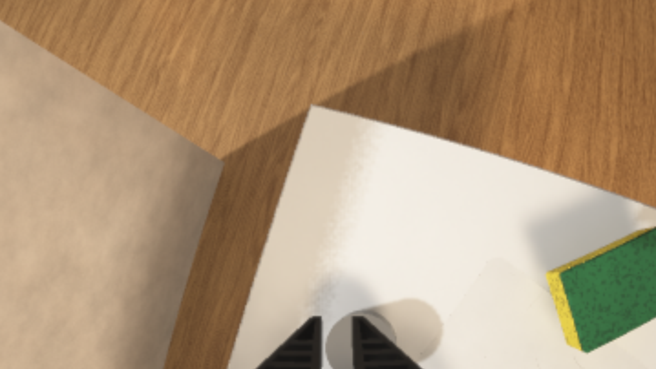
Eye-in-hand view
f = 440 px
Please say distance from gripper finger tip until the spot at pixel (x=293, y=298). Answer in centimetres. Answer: 17.2 cm
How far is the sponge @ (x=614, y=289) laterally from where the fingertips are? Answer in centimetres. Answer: Right 18.9 cm
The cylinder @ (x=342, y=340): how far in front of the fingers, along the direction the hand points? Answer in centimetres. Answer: 11.2 cm
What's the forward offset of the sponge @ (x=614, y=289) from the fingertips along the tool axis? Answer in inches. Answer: 3.6 in
